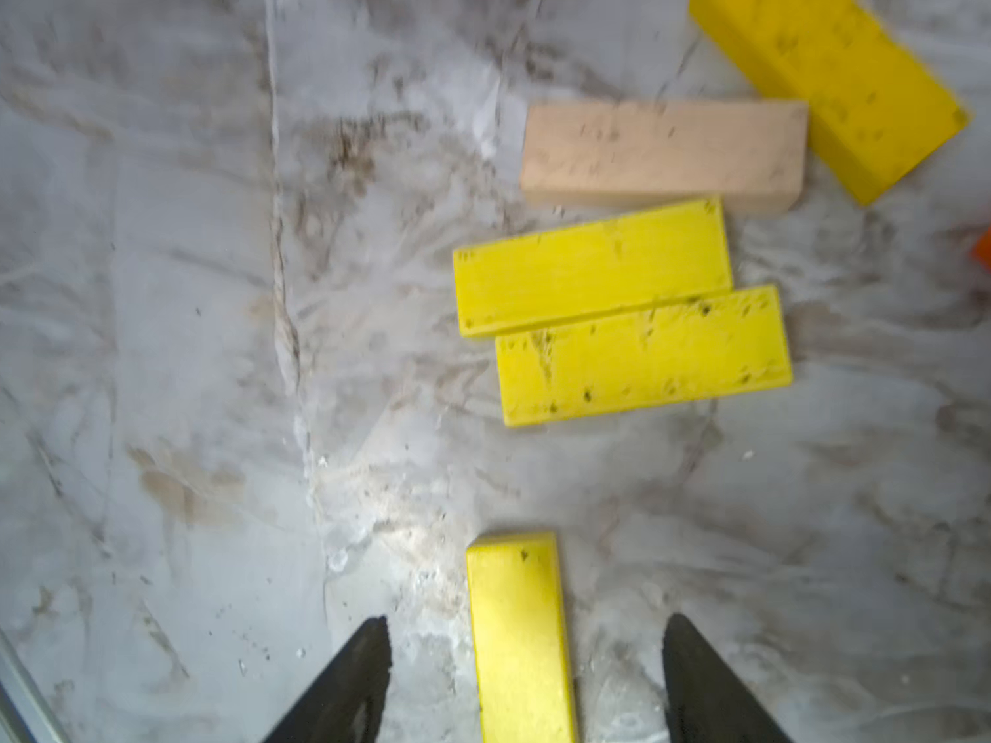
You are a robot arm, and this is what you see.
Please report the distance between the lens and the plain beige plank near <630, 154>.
14.7 cm.
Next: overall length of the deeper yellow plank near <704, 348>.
8.9 cm.
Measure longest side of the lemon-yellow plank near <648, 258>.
8.9 cm.
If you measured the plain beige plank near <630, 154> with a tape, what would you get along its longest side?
8.9 cm.
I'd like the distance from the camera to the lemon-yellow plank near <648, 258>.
14.3 cm.
